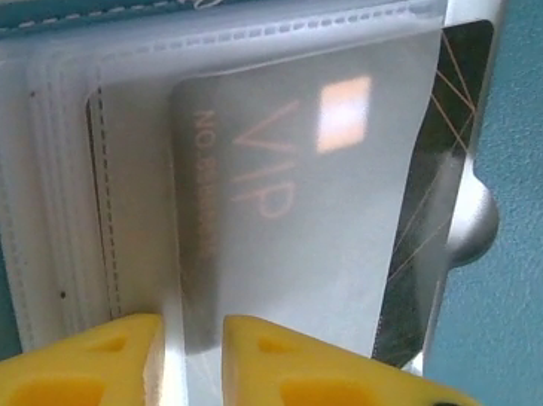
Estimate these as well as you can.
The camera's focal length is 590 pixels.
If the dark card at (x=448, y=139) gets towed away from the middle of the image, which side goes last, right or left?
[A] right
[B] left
[B] left

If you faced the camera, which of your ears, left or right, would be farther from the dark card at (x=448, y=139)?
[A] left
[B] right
[B] right

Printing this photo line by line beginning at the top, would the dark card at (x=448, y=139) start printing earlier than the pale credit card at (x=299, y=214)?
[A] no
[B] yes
[B] yes

